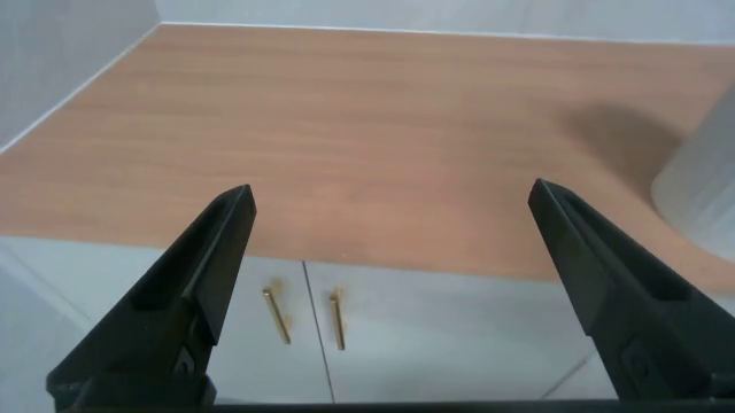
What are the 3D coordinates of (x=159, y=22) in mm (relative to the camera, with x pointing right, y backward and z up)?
(-459, -806, 410)

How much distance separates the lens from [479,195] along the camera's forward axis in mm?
428

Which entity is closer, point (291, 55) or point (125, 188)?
point (125, 188)

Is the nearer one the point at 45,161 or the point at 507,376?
the point at 45,161

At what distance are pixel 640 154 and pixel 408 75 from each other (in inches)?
13.81

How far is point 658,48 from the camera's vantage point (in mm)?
689

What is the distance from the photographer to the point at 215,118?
20.90 inches

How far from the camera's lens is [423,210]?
413 mm

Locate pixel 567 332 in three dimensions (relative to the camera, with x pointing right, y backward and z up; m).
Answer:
(0.266, -0.487, -0.165)

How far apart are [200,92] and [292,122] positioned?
6.98 inches

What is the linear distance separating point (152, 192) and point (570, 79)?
2.113 ft

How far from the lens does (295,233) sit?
39.3 cm

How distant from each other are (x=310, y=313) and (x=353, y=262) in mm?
181

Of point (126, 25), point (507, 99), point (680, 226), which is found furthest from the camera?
point (126, 25)

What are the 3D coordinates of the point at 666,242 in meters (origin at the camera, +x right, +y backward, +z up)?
(0.315, -0.385, -0.036)

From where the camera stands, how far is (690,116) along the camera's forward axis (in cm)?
54.1

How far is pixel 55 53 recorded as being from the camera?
0.584 meters

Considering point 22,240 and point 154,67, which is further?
point 154,67

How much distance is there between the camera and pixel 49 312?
0.612 metres

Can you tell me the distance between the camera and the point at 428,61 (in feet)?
2.106

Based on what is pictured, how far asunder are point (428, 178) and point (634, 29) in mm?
617

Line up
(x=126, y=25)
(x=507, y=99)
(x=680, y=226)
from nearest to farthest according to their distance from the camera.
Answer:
(x=680, y=226), (x=507, y=99), (x=126, y=25)

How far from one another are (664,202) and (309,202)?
40.8 centimetres
